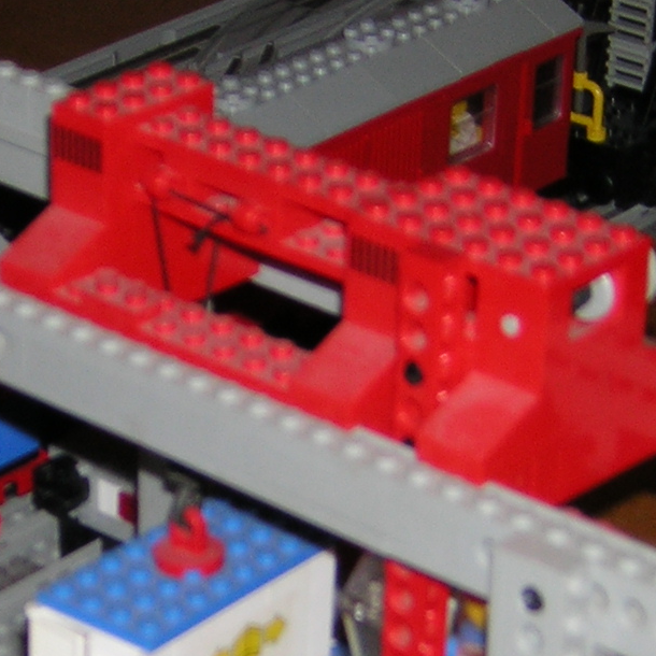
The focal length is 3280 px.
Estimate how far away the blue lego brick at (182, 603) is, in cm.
72.0
